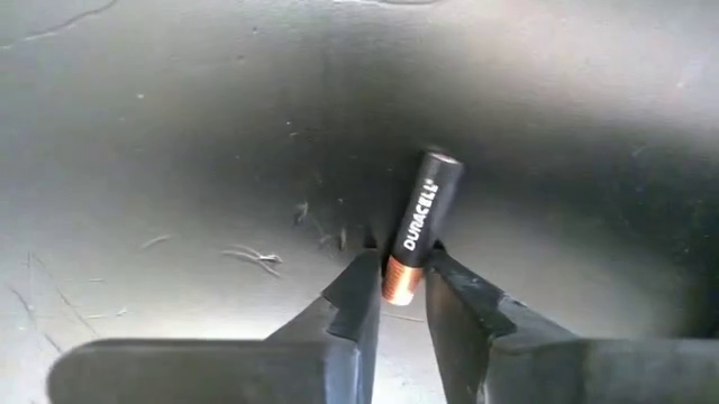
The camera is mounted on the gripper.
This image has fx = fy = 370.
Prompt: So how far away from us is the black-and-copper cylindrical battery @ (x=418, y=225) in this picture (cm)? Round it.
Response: 10 centimeters

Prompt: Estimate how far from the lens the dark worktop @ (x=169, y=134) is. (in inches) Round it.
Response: 3 inches

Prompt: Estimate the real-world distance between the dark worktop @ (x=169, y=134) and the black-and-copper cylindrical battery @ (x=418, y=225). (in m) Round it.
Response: 0.07 meters

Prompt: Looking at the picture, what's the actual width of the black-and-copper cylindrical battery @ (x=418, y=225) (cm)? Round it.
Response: 1 centimeter

